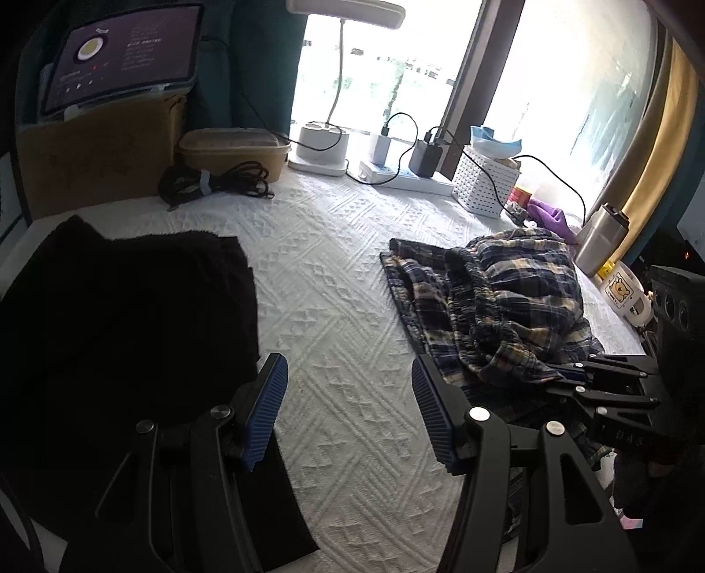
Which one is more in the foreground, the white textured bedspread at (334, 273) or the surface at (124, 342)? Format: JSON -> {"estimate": "surface at (124, 342)"}
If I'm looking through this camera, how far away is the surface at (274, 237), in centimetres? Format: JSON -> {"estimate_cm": 27.0}
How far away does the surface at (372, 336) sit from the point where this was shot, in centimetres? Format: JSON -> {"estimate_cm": 21.3}
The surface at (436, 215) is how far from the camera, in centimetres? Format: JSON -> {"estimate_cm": 40.9}
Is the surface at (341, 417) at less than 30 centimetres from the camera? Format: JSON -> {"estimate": true}
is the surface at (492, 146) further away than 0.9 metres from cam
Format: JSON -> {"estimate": false}
